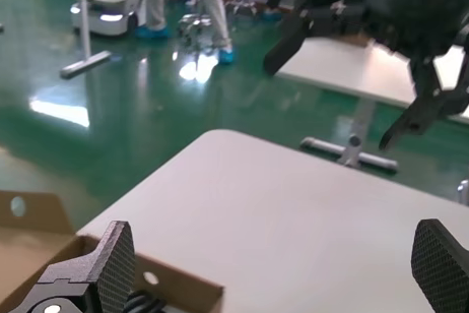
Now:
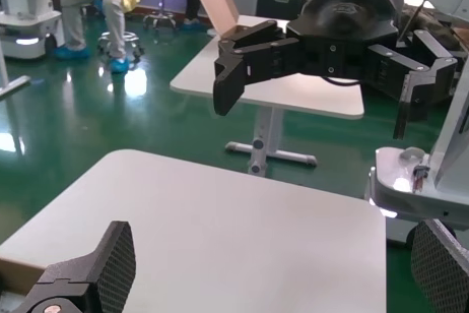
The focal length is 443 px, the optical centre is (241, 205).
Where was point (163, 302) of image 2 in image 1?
out of view
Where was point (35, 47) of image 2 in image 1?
[117, 24]
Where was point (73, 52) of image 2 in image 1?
[153, 32]
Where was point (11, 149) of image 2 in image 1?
[85, 123]
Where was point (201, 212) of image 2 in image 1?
[313, 211]
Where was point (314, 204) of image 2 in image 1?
[443, 217]
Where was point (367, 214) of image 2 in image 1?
out of view
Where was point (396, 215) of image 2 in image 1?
out of view
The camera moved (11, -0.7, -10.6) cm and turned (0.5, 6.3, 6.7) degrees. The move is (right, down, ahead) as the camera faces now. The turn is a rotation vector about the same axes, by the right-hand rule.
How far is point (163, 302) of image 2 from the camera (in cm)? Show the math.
Same point in image 1: out of view, so can't triangulate
Estimated depth ≈ 63.1 cm
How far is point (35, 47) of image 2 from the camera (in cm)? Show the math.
Same point in image 1: (117, 24)
Lens distortion: small
Without the rotation = (117, 24) rotated by (-0.5, -6.3, -6.7) degrees = (42, 40)
Parallax in x = 42 - 35 = 7 px, too small to triangulate
Estimated depth ≈ 366.3 cm
